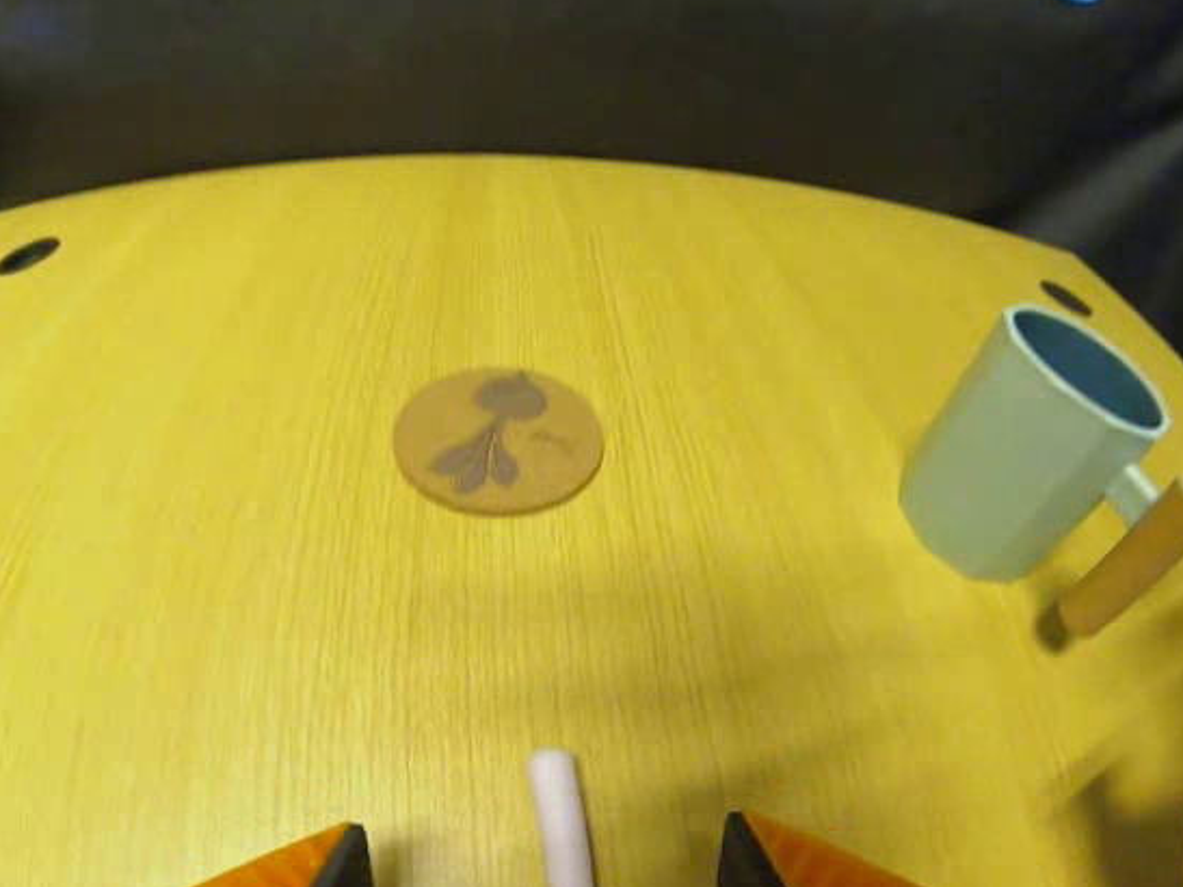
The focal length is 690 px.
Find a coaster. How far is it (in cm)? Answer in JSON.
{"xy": [498, 425], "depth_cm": 26.1}
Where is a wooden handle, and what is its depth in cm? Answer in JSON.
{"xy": [1095, 593], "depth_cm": 18.3}
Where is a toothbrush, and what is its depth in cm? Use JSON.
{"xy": [556, 799], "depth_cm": 16.5}
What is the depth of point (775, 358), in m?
0.31
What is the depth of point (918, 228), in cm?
48.2
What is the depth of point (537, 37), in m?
0.39
